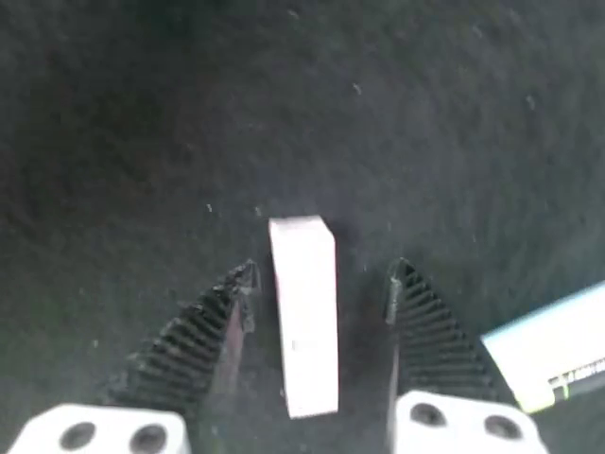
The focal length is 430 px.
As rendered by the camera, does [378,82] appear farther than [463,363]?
Yes

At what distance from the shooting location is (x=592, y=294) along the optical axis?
0.139 meters

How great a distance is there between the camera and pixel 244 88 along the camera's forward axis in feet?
0.385

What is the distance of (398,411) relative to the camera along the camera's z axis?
0.076 meters

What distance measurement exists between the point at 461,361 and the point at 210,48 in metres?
0.098

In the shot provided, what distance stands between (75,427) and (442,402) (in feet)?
0.212

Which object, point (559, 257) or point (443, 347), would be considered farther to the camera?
point (559, 257)

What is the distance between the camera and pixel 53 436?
0.235ft

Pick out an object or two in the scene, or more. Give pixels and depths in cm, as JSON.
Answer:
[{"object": "white eraser", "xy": [302, 312], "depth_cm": 11.7}]

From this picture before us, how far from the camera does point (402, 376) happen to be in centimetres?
8.7

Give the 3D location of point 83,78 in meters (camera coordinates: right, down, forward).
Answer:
(-0.057, -0.038, 0.114)

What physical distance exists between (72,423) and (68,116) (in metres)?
0.080

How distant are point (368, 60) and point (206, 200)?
6.0 cm

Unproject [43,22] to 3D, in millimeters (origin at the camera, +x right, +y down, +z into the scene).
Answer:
(-64, -51, 109)

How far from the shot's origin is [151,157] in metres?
0.122

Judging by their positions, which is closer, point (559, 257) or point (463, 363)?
point (463, 363)

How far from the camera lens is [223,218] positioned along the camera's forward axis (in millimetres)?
129

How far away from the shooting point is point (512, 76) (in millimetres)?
120
